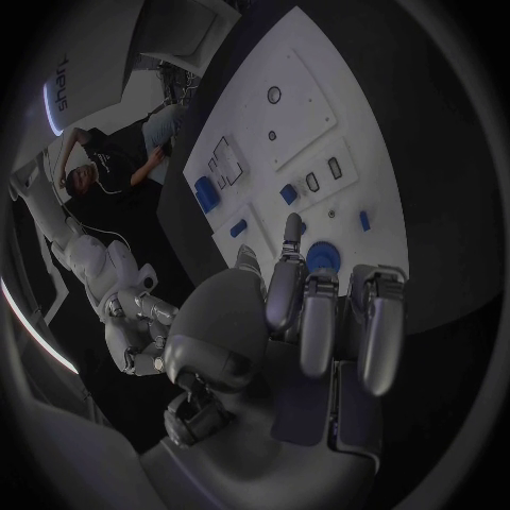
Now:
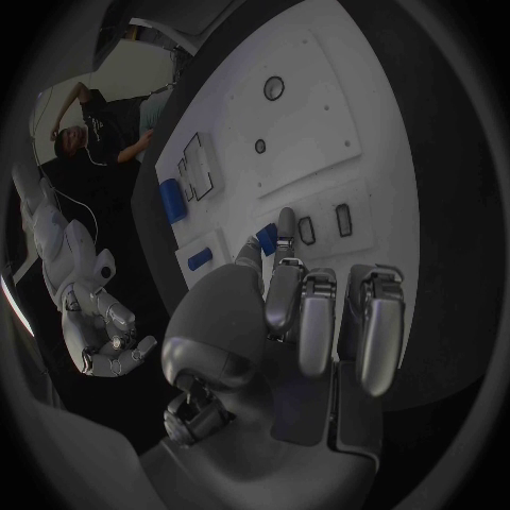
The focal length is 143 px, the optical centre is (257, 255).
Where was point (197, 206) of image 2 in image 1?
[228, 192]
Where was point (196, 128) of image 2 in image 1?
[220, 133]
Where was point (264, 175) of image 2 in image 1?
[278, 154]
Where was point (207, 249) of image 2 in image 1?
[242, 220]
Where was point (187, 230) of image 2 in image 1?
[221, 213]
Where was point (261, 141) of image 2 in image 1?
[272, 132]
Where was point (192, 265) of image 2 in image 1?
[234, 232]
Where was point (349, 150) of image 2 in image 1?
[329, 123]
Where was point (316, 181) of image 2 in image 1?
[312, 148]
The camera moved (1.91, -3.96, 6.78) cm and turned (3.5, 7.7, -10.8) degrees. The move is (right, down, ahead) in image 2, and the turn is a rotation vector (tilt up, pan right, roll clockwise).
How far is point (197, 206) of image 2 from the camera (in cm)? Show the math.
In image 1: (228, 192)
Lens distortion: too large to triangulate
Depth ≈ 21.7 cm
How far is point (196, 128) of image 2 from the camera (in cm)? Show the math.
In image 1: (220, 133)
Lens distortion: too large to triangulate
Depth ≈ 16.5 cm
